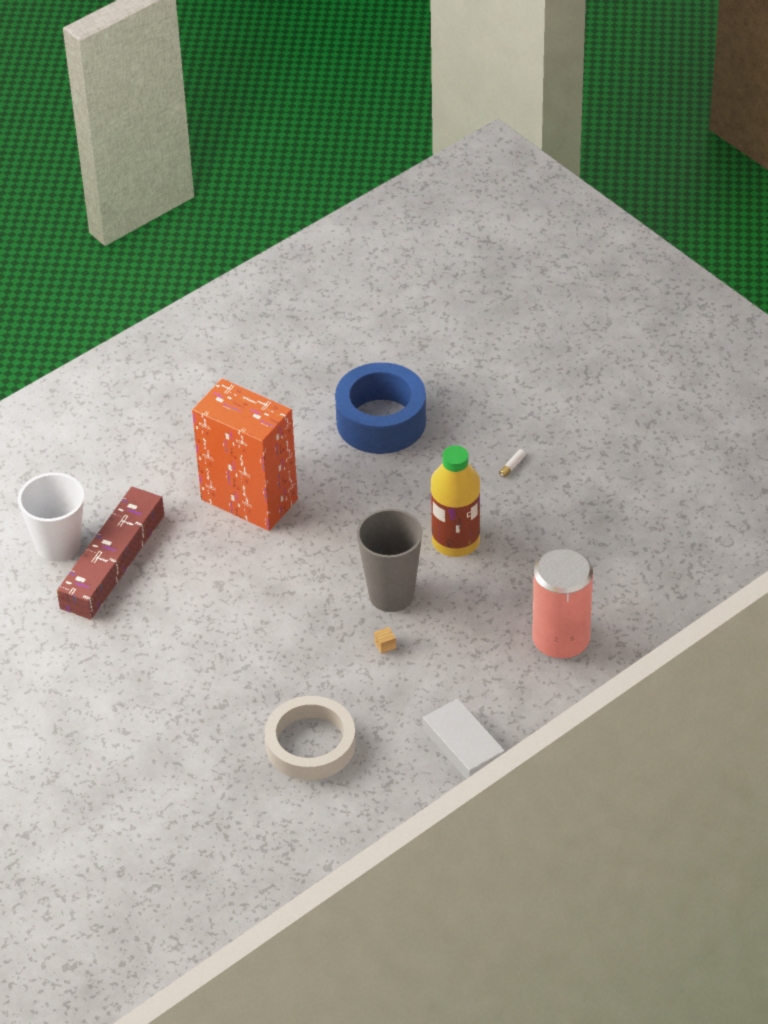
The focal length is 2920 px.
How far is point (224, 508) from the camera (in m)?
3.504
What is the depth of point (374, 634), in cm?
335.0
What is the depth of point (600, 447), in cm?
356.5
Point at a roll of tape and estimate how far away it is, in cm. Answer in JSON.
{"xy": [315, 764], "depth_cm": 321.3}
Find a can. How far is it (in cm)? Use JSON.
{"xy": [562, 603], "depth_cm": 326.3}
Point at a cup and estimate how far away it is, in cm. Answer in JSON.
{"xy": [390, 557], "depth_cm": 330.6}
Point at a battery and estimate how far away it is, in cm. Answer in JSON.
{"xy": [512, 463], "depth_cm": 353.6}
